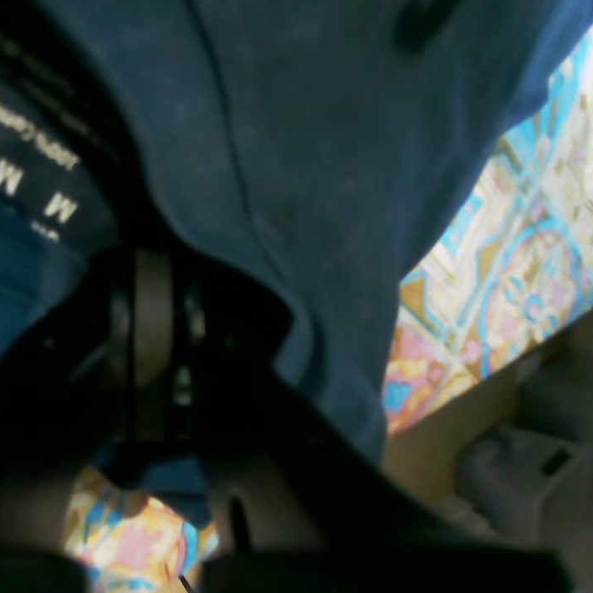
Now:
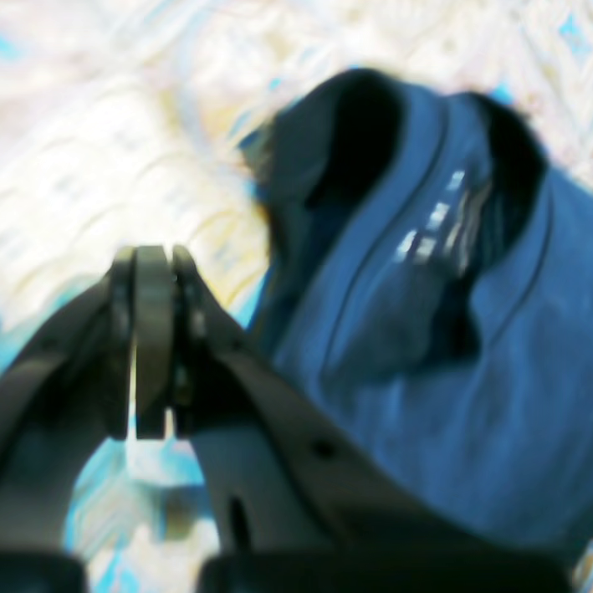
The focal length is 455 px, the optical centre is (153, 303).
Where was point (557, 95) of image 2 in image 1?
out of view
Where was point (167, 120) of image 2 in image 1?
out of view
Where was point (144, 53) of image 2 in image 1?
out of view
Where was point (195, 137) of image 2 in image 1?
out of view
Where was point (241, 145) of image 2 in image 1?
out of view
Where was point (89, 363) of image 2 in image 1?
on the gripper
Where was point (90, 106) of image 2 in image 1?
out of view
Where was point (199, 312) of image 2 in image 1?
on the gripper
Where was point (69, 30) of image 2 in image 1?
out of view
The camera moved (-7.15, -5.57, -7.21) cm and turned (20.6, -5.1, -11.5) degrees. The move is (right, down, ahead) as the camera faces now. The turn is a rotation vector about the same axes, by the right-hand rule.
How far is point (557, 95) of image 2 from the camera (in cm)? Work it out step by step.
In image 1: out of view, so can't triangulate
Depth by eye ≈ 23.0 cm
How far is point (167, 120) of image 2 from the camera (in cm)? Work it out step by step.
In image 1: out of view, so can't triangulate
Depth by eye ≈ 16.3 cm
